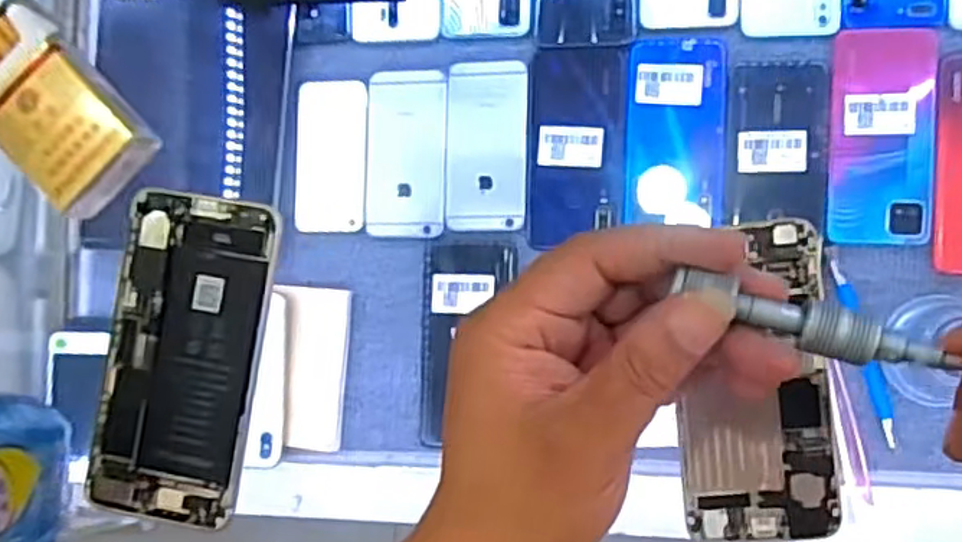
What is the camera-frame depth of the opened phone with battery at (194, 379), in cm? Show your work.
Edge pixels: (211, 195), (155, 518)
Physical size across the view ~ 15.7 cm
Apparent size = sqrt((211 - 155)**2 + (518 - 195)**2) = 328 px
Focal length ~ 830 px
Distance from the camera = focal length * physical size / apparent size = 830 * 15.7 / 328 = 39.7 cm
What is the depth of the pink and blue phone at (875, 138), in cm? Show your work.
Edge pixels: (886, 29), (879, 246)
Physical size across the view ~ 16.1 cm
Apparent size = sqrt((886 - 879)**2 + (246 - 29)**2) = 217 px
Distance from the camera = focal length * physical size / apparent size = 830 * 16.1 / 217 = 61.6 cm
